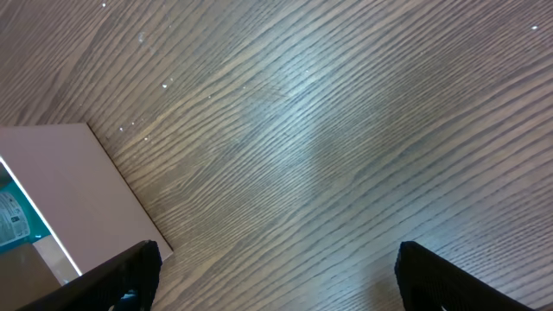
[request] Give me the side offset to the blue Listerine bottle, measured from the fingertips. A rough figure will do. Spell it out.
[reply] twenty-eight centimetres left
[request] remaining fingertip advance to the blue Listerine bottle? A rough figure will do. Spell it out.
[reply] seventeen centimetres
